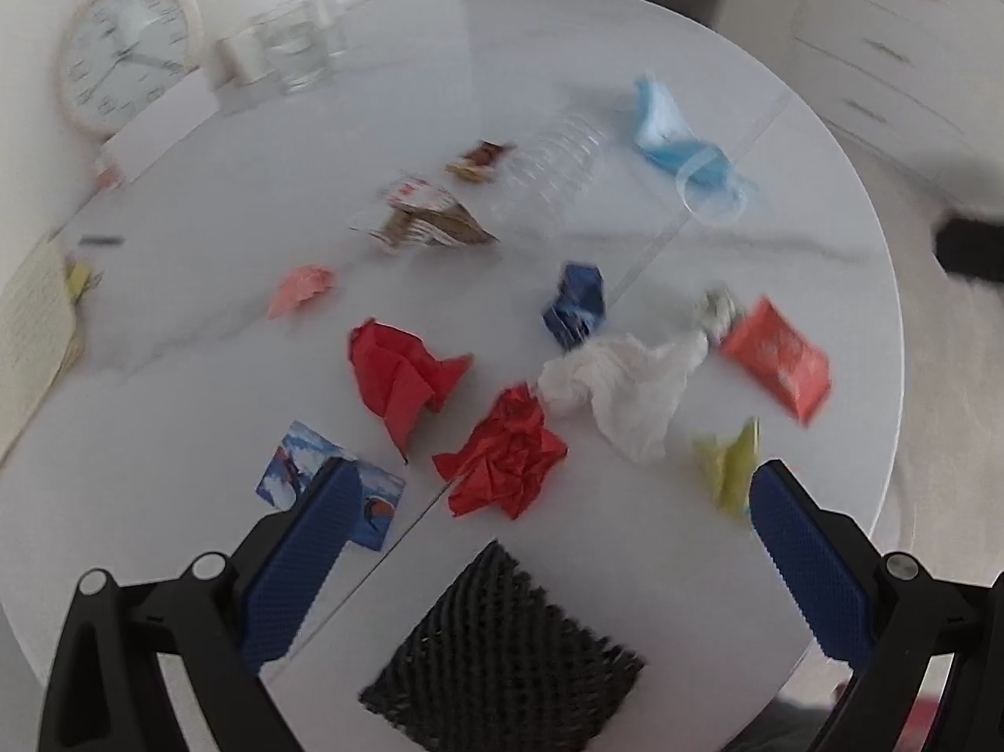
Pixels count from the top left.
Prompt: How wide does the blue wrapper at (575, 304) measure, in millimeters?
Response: Just about 38 mm.

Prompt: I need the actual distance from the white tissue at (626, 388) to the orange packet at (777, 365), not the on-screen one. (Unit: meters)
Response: Close to 0.103 m.

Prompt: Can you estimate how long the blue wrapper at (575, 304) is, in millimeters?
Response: close to 58 mm

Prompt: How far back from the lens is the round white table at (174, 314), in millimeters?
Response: The round white table at (174, 314) sits about 354 mm away.

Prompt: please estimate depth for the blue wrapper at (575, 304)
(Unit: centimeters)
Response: Close to 32.0 cm.

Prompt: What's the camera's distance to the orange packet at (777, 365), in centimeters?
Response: It's about 29.0 cm away.

